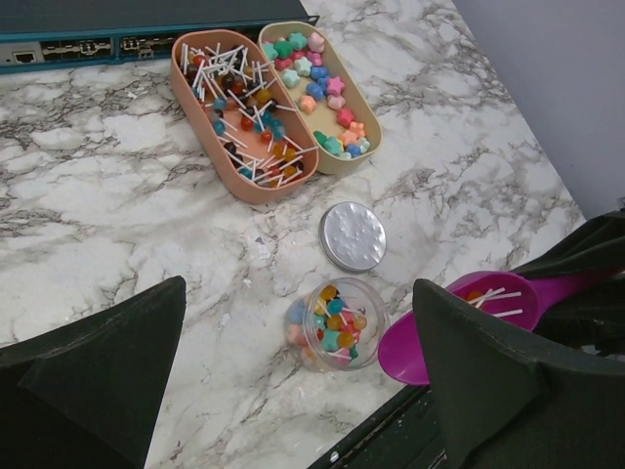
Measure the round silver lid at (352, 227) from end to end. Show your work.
Actual size ≈ 8.3 cm
Opposite edges: (352, 202), (352, 272)
Size in the image = 272 − 202 = 70 px
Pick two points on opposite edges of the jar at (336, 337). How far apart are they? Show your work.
Actual size ≈ 8.2 cm
Opposite edges: (336, 279), (336, 369)
Size in the image = 369 − 279 = 90 px
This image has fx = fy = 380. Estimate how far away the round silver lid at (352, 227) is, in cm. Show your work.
Depth = focal length × actual size / size in the image = 380 × 8.3 / 70 = 45.1 cm
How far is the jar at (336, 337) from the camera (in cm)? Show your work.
Depth = focal length × actual size / size in the image = 380 × 8.2 / 90 = 34.6 cm
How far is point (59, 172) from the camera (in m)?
0.33
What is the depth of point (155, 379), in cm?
12.1
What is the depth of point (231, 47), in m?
0.42
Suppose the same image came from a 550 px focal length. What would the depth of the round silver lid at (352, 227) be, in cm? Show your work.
Depth = focal length × actual size / size in the image = 550 × 8.3 / 70 = 65.2 cm
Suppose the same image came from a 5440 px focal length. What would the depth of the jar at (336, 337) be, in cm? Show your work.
Depth = focal length × actual size / size in the image = 5440 × 8.2 / 90 = 495.6 cm
